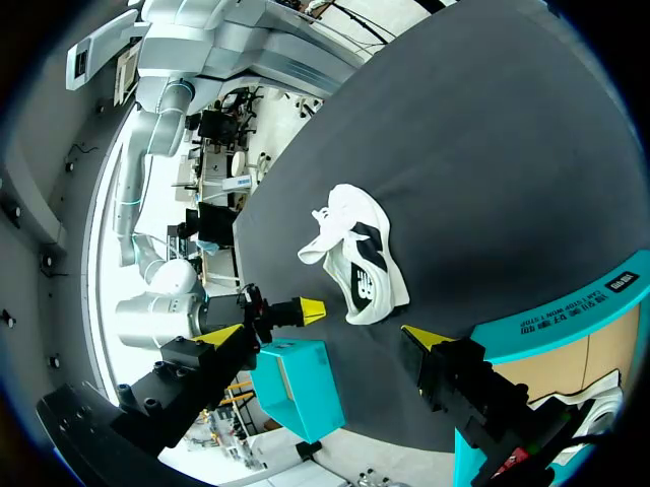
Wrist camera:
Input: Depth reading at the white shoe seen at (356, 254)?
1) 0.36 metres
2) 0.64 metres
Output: 1
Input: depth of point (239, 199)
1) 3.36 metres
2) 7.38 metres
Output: 1
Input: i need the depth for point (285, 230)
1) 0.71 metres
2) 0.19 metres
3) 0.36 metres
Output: 1
